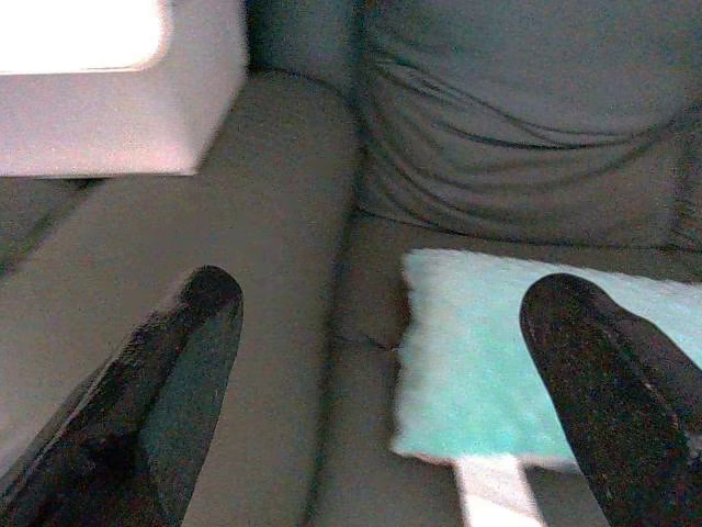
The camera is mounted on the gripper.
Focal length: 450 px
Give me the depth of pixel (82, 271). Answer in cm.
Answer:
30.4
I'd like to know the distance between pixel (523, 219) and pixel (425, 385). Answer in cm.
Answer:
37.3
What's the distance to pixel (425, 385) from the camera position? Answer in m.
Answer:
0.333
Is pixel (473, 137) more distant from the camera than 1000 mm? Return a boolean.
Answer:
False
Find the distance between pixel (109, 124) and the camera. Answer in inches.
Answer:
13.5
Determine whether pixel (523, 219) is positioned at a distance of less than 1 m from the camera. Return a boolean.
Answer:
True
